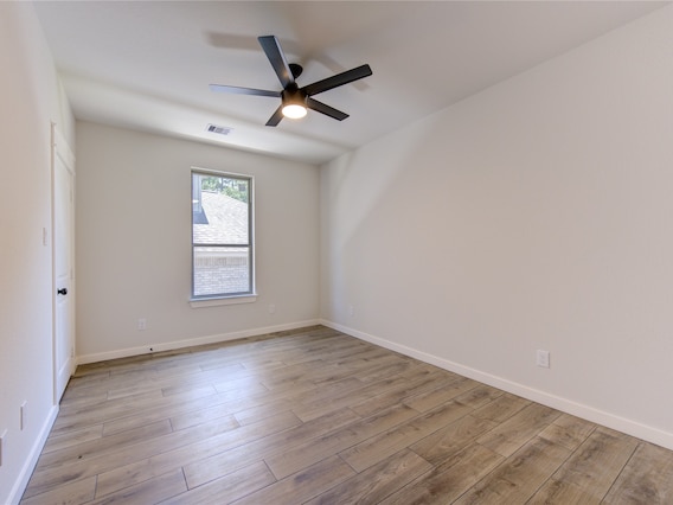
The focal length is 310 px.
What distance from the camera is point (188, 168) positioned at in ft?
12.3

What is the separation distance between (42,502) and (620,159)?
3.77 metres

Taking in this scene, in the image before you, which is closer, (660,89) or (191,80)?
(660,89)

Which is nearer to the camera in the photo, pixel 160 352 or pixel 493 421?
pixel 493 421

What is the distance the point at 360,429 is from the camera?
2.06 metres

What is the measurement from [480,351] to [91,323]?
392 centimetres

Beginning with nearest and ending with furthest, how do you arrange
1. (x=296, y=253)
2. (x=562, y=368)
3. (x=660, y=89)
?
(x=660, y=89) → (x=562, y=368) → (x=296, y=253)

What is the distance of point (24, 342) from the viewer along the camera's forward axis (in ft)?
5.06

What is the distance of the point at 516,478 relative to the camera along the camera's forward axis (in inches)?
65.3

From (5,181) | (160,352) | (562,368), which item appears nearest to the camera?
(5,181)

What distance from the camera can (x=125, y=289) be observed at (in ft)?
11.0

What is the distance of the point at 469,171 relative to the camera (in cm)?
294

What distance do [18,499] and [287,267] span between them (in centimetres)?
346

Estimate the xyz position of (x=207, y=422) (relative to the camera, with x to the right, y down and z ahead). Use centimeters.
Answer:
(-90, 118, 210)

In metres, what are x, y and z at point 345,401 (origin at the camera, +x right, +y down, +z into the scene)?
(0.06, 1.18, 2.44)

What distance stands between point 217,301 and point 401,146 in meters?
2.99

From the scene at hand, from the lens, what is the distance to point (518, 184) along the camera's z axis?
8.54 feet

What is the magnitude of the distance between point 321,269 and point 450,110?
2.83m

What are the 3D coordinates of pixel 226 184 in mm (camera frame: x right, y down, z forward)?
(-1516, -937, 4153)

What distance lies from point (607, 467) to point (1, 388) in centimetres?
303

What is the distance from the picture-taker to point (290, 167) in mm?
4646

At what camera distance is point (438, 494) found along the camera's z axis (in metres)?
1.53

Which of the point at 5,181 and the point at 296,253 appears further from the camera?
the point at 296,253
